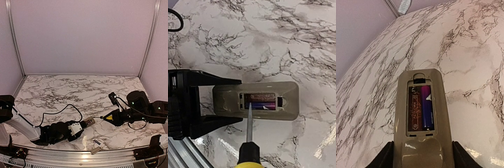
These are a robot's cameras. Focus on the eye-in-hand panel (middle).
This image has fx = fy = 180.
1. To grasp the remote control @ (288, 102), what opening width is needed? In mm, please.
47 millimetres
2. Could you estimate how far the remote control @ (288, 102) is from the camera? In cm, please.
20.5 centimetres
